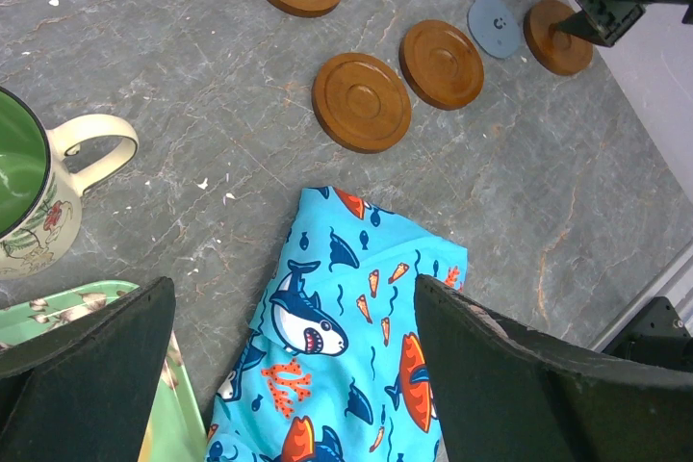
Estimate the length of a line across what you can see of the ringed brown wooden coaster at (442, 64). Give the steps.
Actual size ≈ 10.8 cm
Edge pixels: (415, 25), (467, 103)
Size in the image = sqrt((467 - 415)^2 + (103 - 25)^2) = 94 px
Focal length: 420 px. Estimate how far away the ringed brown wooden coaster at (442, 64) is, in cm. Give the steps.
Distance from the camera = focal length * actual size / size in the image = 420 * 10.8 / 94 = 48.3 cm
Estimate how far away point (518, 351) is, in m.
0.08
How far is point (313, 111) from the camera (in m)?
0.42
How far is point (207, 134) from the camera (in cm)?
37.5
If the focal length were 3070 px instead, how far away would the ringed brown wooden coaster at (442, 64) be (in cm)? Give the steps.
Distance from the camera = focal length * actual size / size in the image = 3070 * 10.8 / 94 = 352.7 cm
